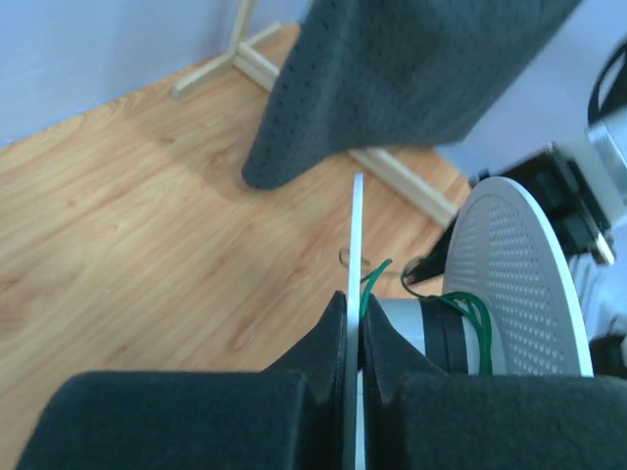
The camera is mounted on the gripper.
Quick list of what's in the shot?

Grey cloth, green wire, white perforated disc, wooden surface, pale wooden frame, black gripper fingers.

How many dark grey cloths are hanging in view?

There is one dark grey cloth.

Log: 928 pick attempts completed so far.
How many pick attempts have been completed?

928 pick attempts have been completed so far.

Identify the one closer to the camera: the spot at (x=353, y=164) or the spot at (x=342, y=284).

the spot at (x=342, y=284)

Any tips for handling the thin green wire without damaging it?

Grip it lightly and don't yank or kink it, since it could snag on whatever it's looped around.

Depth to the spot at pixel (x=512, y=284), please.

about 15.1 cm

